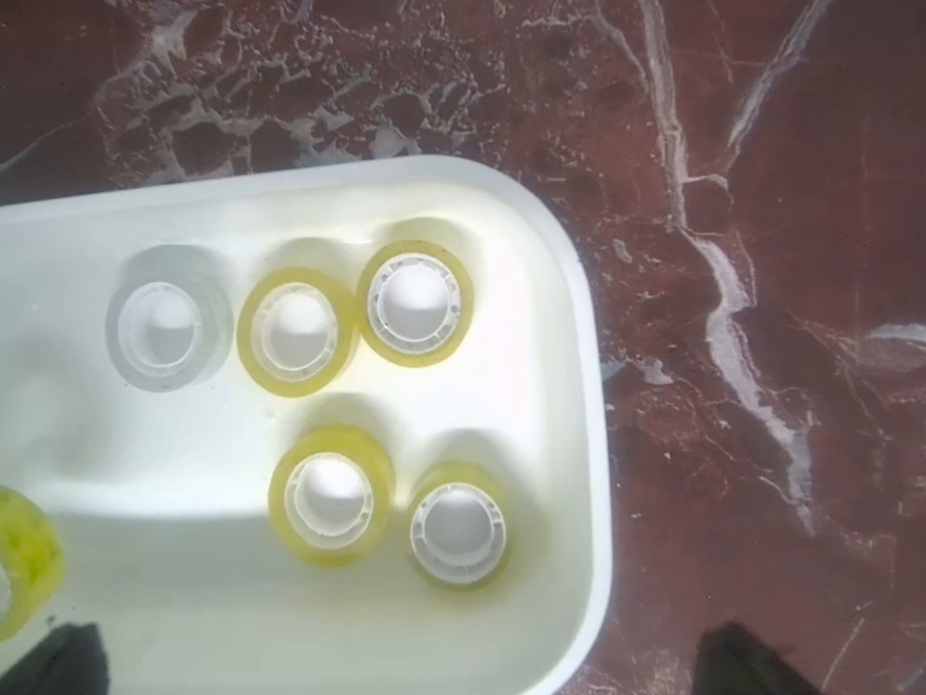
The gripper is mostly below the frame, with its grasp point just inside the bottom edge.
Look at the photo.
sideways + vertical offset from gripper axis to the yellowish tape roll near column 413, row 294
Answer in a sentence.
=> To center the yellowish tape roll near column 413, row 294 on the tool axis, the gripper moves 0.005 m to the right and 0.020 m down.
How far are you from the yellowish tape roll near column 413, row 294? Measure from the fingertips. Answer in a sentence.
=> Right now, the yellowish tape roll near column 413, row 294 is 0.158 m from the gripper tips.
